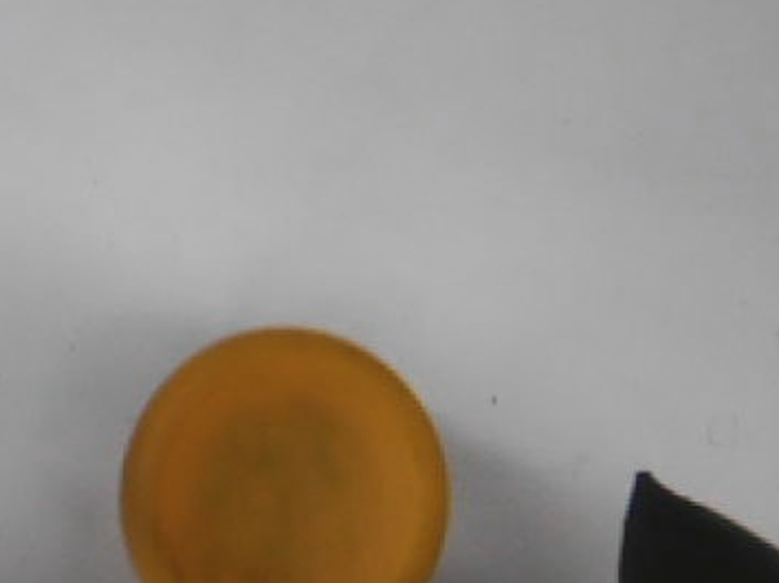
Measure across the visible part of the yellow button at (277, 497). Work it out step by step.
Real size ~ 3.8 cm
Edges: (122, 497), (447, 497)
Size in the image = 447 - 122 = 325 px
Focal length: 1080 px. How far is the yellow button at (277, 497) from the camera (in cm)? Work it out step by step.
Depth = focal length * real size / size in the image = 1080 * 3.8 / 325 = 12.6 cm
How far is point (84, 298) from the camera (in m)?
0.20
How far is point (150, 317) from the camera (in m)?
0.20
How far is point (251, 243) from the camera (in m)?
0.20
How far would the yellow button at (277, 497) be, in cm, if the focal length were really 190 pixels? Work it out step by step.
Depth = focal length * real size / size in the image = 190 * 3.8 / 325 = 2.2 cm
